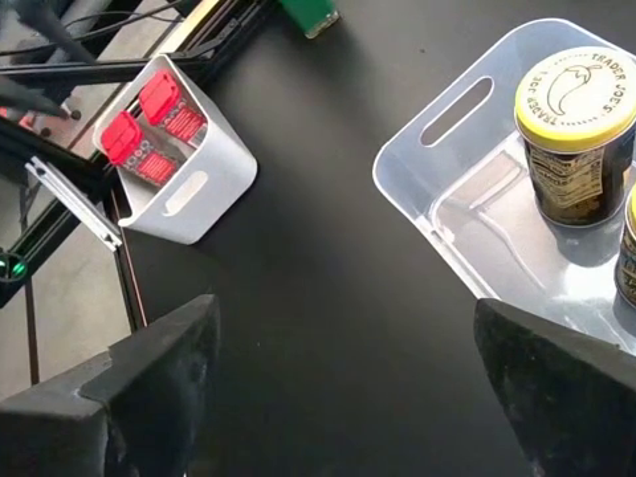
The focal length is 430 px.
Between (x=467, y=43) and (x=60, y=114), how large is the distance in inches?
15.79

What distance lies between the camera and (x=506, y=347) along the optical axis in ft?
0.312

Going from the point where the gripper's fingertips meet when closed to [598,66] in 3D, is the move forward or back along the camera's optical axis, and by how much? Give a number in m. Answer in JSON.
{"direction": "forward", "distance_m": 0.080}

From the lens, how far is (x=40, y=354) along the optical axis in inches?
86.18

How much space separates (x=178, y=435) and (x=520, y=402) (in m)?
0.072

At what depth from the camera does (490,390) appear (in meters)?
0.271

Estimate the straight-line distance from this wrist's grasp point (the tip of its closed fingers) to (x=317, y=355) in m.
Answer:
0.245

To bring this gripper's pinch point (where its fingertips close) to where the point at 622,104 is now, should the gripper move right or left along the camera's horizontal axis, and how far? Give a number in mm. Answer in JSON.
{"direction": "right", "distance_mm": 118}

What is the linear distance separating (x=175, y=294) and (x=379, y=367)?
24.7 cm

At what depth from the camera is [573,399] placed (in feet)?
0.248

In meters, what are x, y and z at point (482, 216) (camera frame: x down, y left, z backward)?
(-0.016, -0.118, -0.311)

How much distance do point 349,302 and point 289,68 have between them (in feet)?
0.944

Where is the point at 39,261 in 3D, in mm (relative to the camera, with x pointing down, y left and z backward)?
(36, 437, -657)

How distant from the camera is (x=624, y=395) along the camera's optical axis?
0.213 feet

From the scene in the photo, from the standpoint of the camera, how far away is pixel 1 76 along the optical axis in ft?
1.481

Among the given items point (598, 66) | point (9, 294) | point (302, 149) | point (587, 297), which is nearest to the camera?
point (598, 66)

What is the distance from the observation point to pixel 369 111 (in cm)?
40.1

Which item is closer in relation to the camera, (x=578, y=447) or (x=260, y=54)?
(x=578, y=447)

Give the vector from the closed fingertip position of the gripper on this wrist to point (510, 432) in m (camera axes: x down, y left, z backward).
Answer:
(0.097, -0.108, -0.149)

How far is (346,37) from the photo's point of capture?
0.453m

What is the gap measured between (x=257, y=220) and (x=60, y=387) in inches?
14.63

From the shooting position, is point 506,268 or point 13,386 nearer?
point 506,268

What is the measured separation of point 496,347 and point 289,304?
0.284 metres

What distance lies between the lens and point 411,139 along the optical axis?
0.279 meters

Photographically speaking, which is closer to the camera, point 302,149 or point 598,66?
point 598,66

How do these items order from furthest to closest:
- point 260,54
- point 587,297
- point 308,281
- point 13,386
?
point 13,386 → point 260,54 → point 308,281 → point 587,297

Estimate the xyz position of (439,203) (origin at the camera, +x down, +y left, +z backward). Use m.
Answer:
(-0.027, -0.093, -0.332)
